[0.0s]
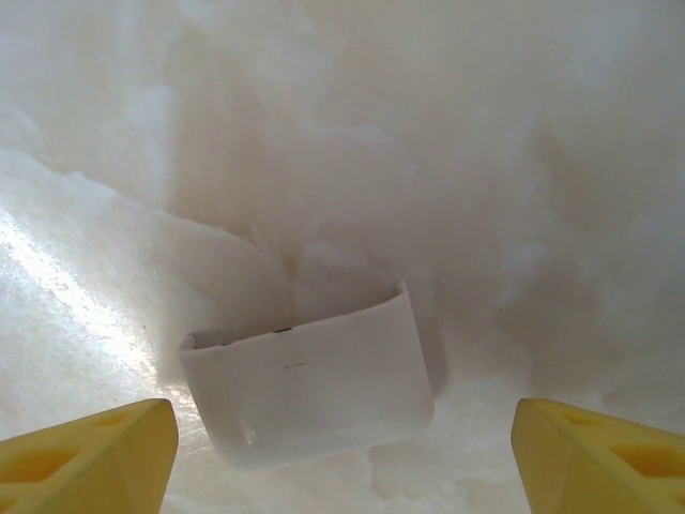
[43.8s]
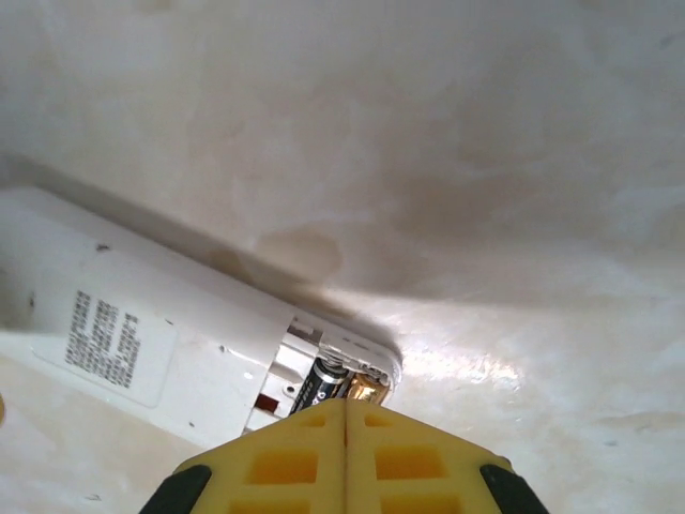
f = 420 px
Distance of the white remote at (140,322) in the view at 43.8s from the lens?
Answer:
11.5 centimetres.
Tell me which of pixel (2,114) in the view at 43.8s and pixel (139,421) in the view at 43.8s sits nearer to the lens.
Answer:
Pixel (2,114) in the view at 43.8s.
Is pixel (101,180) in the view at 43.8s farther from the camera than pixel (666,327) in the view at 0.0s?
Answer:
Yes.
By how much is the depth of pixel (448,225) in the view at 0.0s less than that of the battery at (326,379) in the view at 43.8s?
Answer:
2.2 centimetres.
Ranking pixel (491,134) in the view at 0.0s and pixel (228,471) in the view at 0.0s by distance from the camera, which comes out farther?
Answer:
Pixel (228,471) in the view at 0.0s.
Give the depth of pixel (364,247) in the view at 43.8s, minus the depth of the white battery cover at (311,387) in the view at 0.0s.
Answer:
2.3 centimetres.
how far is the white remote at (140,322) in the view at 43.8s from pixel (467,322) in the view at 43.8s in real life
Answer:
9.1 centimetres.
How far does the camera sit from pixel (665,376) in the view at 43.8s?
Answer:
11.5 centimetres.
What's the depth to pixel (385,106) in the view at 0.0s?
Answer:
8.8 centimetres.
